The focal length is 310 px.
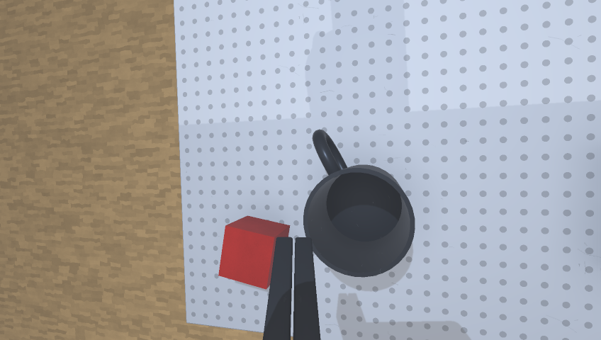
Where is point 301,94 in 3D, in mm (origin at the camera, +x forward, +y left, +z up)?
(291, -1, 72)

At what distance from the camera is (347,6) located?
0.277 metres

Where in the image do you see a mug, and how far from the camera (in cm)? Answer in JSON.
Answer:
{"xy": [356, 215], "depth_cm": 27.9}

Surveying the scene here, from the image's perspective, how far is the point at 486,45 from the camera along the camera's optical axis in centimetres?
25.1

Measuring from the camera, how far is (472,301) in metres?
0.262

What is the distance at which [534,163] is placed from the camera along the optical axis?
9.67 inches

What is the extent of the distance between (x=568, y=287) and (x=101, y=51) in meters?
1.570

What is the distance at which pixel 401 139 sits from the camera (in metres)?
0.270

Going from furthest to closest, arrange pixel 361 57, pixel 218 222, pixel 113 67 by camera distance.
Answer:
pixel 113 67 → pixel 218 222 → pixel 361 57

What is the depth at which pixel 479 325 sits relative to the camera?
0.261 m

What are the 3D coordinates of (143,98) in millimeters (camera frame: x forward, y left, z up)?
(1224, 629, 285)

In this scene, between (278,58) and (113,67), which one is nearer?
(278,58)

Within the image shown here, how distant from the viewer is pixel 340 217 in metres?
0.283

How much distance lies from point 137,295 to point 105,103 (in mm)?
815

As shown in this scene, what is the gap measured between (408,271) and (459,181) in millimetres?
91

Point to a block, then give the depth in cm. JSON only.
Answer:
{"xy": [250, 250], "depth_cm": 26.2}

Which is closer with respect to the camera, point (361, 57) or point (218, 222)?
point (361, 57)

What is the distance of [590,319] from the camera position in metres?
0.241

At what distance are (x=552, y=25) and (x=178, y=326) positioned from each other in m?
1.418
